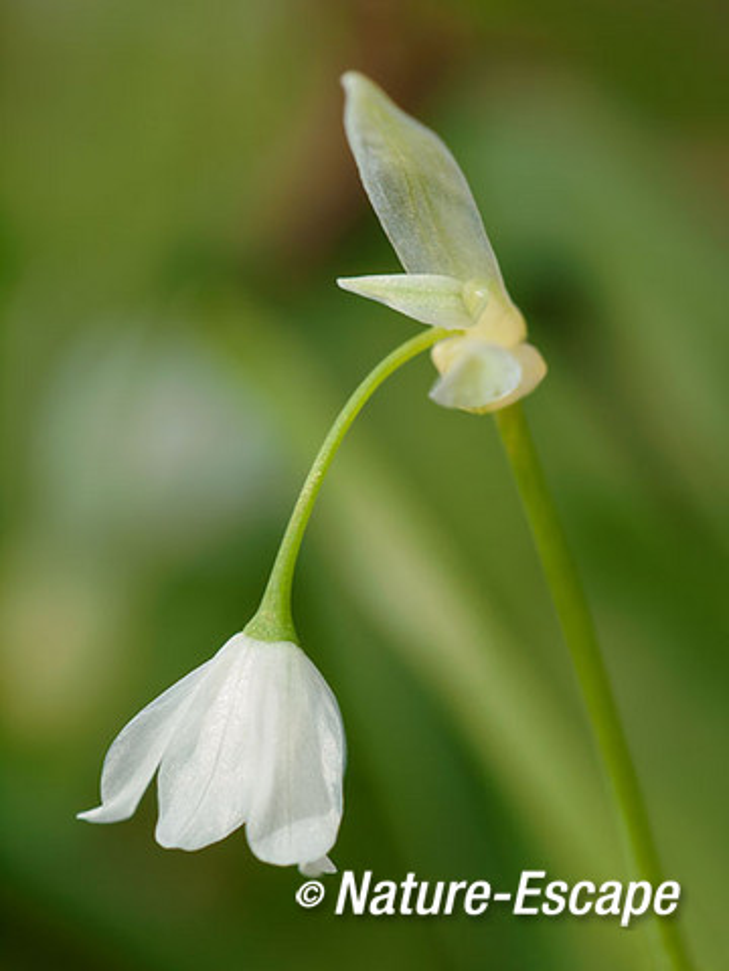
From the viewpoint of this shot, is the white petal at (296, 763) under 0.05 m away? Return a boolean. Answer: false
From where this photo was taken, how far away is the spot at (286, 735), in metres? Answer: 0.095 m
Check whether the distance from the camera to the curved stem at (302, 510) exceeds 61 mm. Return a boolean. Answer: true
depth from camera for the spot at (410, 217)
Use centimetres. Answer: 9.6 cm
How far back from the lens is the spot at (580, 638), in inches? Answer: 3.9 in
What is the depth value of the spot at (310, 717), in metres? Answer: 0.095 m
